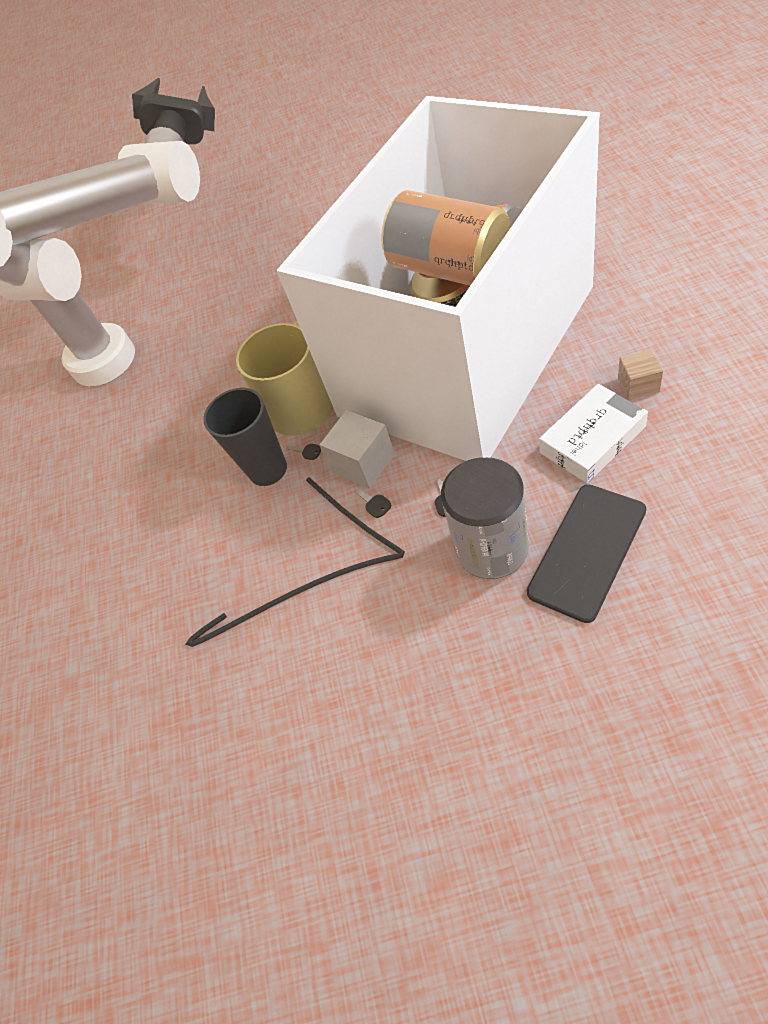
1. Say which is more distant from the camera: the phone near (586, 553) or the mug near (290, 391).
The mug.
2. Say which is more distant from the camera: the spot at (695, 253) or the block near (640, 374).
The spot at (695, 253).
3. Say which is more distant from the camera: the spot at (554, 598) or the key near (375, 504).
The key near (375, 504).
4. Say which is more distant from the camera: the spot at (104, 150) or the spot at (536, 161).
The spot at (104, 150).
5. Say which is more distant from the camera: the spot at (218, 95) or the spot at (650, 364).
The spot at (218, 95).
6. How far into the scene is the spot at (464, 51), counting from the camera, in centimetres?
126.8 cm.
